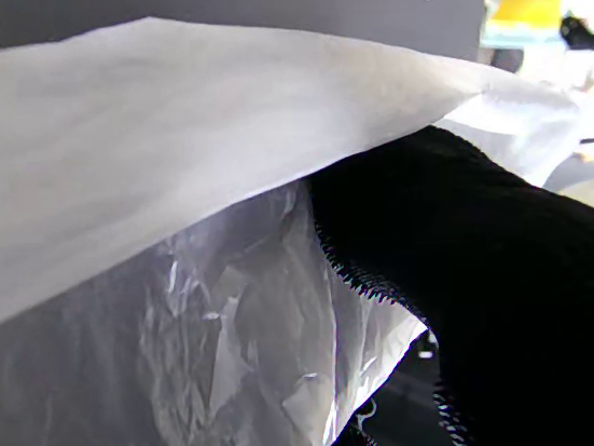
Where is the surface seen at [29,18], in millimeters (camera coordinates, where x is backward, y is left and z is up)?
(-65, 31, 24)

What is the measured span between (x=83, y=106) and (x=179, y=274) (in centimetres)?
2.7

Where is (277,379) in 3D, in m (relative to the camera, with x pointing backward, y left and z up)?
(-0.092, 0.003, -0.024)

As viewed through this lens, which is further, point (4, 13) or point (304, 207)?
point (304, 207)

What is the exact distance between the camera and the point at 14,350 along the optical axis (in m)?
0.066

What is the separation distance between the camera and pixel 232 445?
0.275 ft

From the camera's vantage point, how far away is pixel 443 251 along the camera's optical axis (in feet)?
0.262

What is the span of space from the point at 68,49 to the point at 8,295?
0.031 metres

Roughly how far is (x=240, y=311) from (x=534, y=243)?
4.0 centimetres

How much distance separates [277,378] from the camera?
9.2cm

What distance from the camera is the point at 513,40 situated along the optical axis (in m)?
2.163

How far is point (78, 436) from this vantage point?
7.0 cm

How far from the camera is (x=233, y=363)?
0.087 meters

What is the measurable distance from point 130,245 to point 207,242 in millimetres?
14

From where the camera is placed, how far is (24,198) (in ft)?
0.215

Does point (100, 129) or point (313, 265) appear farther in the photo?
point (313, 265)
